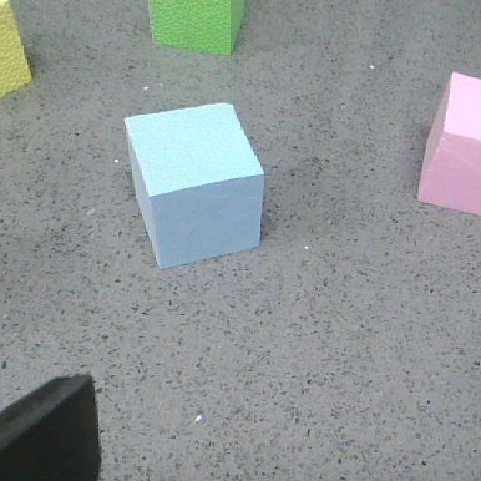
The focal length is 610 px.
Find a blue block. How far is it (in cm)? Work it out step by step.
Location: (196, 168)
Endpoints: (185, 108), (214, 256)
Span in the image = sqrt((214 - 185)^2 + (256 - 108)^2) = 151 px
Physical span: about 8.3 cm
Depth = focal length * physical span / span in the image = 610 * 8.3 / 151 = 33.5 cm
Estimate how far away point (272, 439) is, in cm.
29.3
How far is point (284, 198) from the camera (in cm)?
38.7
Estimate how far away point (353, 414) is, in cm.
30.5
